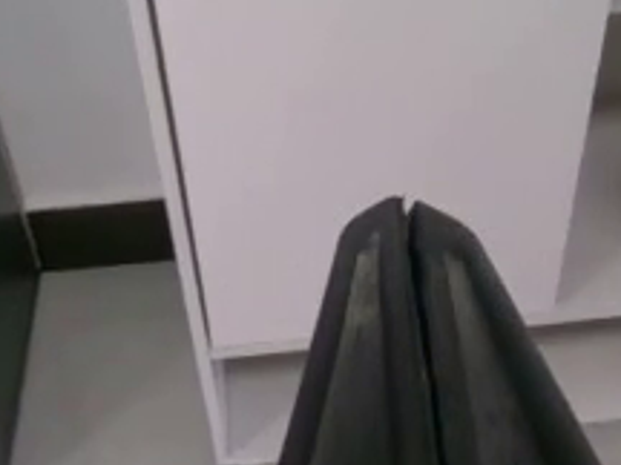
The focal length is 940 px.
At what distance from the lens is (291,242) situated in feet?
1.519

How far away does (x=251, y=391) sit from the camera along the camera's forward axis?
0.596m

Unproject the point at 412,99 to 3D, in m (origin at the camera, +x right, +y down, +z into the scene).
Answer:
(0.045, -0.059, 0.418)

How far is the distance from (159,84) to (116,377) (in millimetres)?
288

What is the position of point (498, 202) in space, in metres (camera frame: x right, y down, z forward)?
(0.093, -0.014, 0.463)

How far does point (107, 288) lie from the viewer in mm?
701

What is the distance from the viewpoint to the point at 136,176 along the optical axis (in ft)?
2.225

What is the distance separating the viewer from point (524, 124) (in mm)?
435

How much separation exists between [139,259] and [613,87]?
36.8 cm

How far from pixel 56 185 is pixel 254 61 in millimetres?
321

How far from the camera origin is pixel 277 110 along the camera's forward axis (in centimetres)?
41.5

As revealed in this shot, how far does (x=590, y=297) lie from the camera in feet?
1.740

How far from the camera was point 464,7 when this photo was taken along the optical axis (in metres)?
0.393

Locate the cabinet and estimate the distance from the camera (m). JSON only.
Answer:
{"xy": [378, 4], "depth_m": 0.388}
